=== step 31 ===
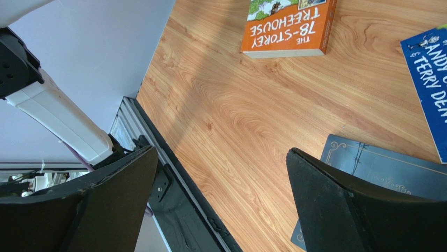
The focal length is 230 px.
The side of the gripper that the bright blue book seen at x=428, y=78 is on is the right.
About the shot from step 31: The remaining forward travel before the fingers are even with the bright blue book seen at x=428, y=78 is 9 cm.
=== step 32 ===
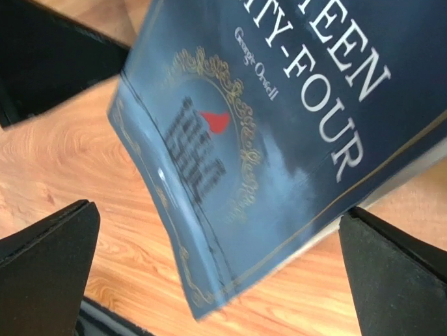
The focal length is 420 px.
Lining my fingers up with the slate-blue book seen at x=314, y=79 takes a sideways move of 4 cm right.
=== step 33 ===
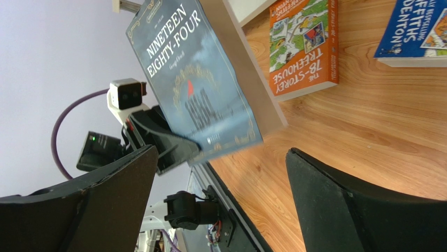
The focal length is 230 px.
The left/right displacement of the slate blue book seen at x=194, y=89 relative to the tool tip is 3 cm left.
